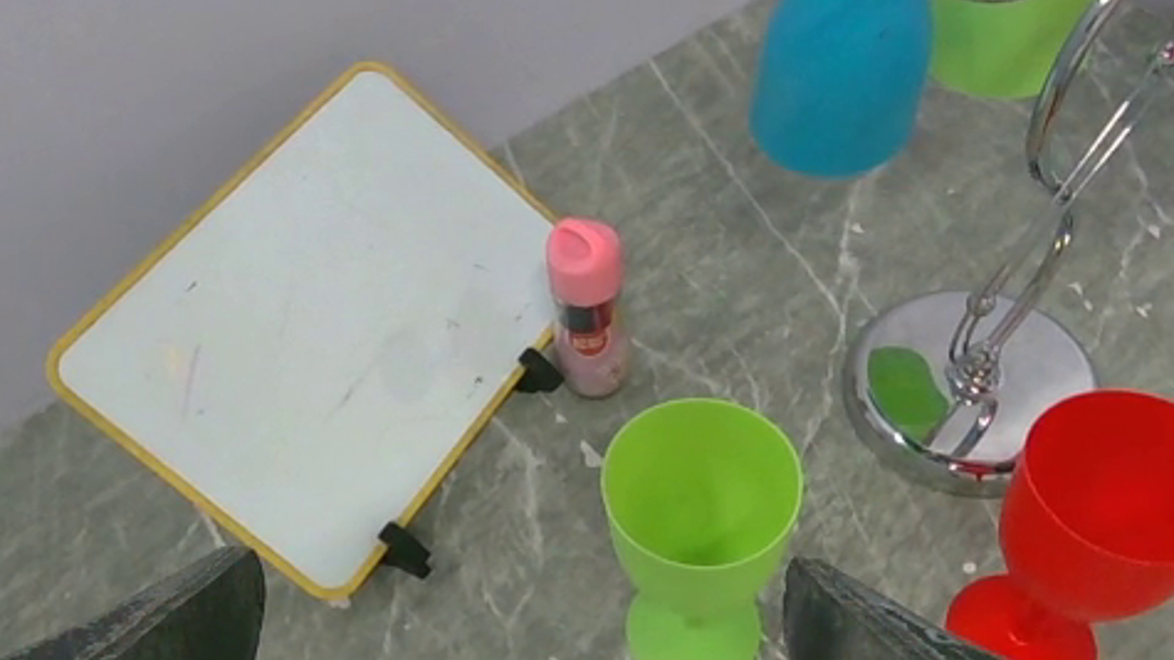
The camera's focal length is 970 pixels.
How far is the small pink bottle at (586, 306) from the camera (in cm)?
56.3
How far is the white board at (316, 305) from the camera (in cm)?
57.5
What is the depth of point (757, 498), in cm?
45.0
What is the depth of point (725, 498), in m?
0.471
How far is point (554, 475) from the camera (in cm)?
60.9
